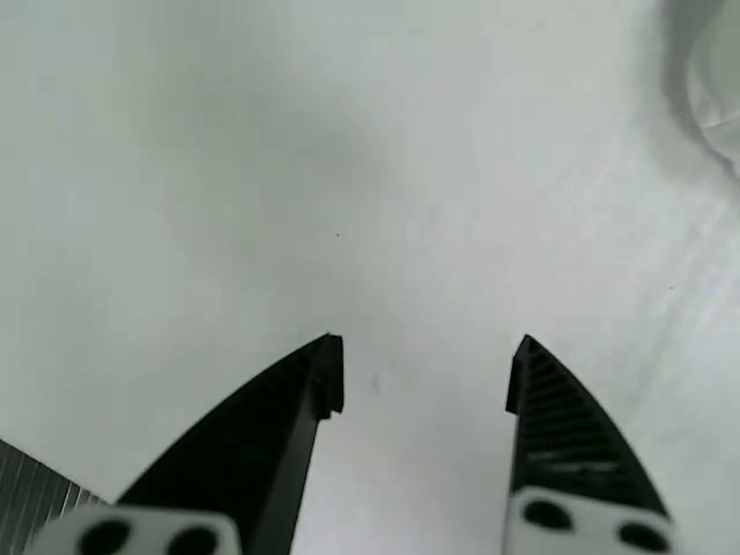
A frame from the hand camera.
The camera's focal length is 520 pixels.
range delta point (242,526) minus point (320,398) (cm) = -4.4
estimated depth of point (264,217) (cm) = 23.2
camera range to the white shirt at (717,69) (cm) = 18.3
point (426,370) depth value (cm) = 22.0
